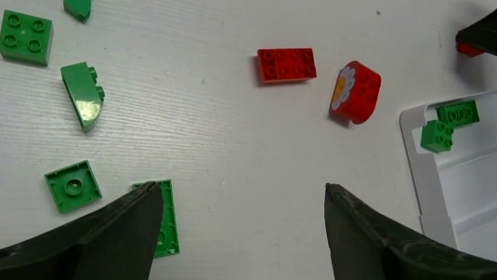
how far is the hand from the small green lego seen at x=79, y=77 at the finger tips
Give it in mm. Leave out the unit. 193
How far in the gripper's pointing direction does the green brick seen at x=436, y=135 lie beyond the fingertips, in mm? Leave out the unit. 214
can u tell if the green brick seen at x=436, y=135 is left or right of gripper right
